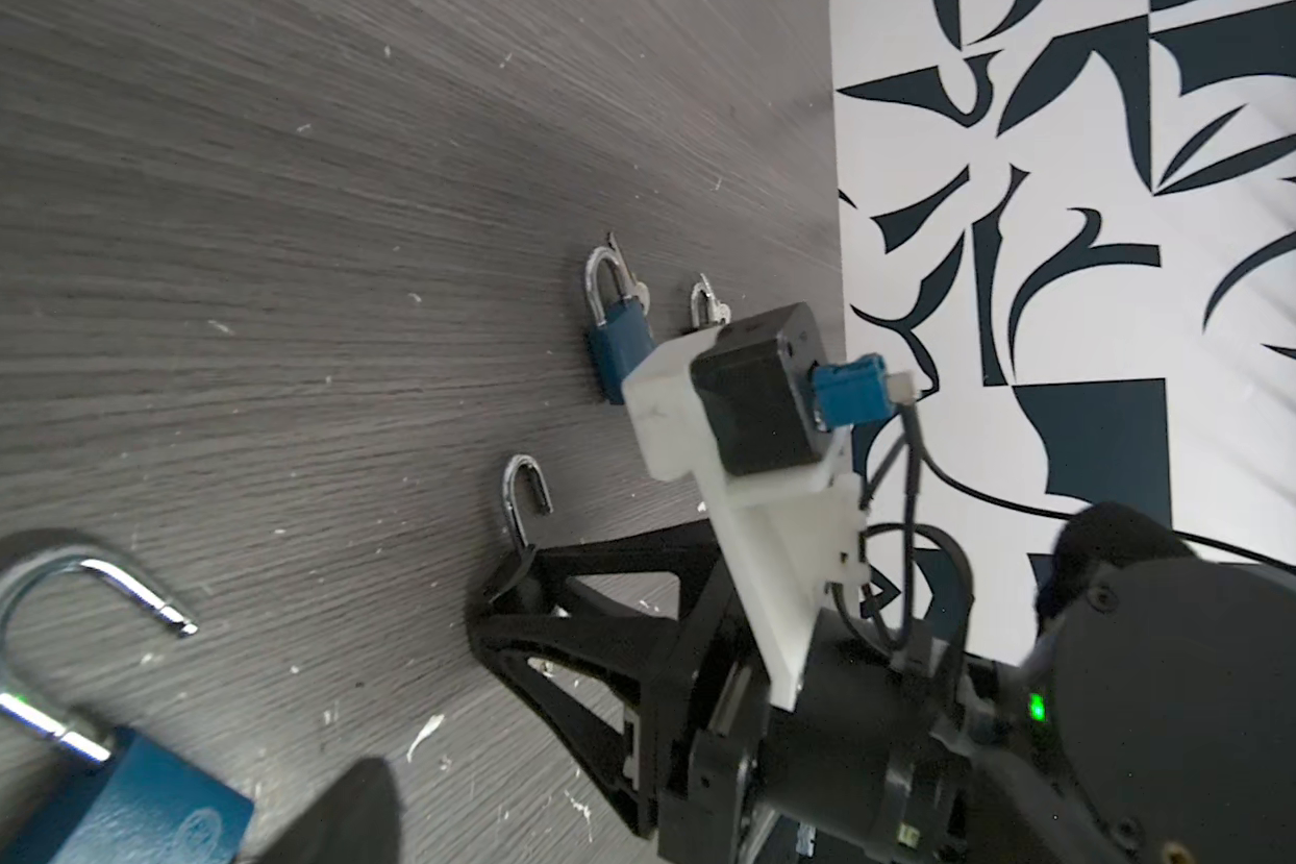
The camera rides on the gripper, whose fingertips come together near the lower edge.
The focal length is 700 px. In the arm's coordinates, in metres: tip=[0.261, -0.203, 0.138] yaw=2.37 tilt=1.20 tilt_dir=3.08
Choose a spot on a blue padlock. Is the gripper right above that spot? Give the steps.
Blue padlock: at (119, 859)
Where the gripper would land: (145, 709)
Error right in the picture ≈ -0.009 m
Error up in the picture ≈ -0.023 m
Picture right, in the arm's axes = (cos(yaw), sin(yaw)) = (cos(2.37), sin(2.37)) = (-0.717, 0.697)
Picture up, in the arm's axes = (-sin(yaw), cos(yaw)) = (-0.697, -0.717)
Move = error right × picture right + error up × picture up = -0.009 × (-0.717, 0.697) + (-0.023) × (-0.697, -0.717) = (0.022, 0.010) m
Target = tip + move = (0.261, -0.203) + (0.022, 0.010) = (0.283, -0.193) m
Length of the move = √(0.022² + 0.010²) = 0.024 m
Lined up (within 0.02 m)? 0.024 ≥ 0.02, so no
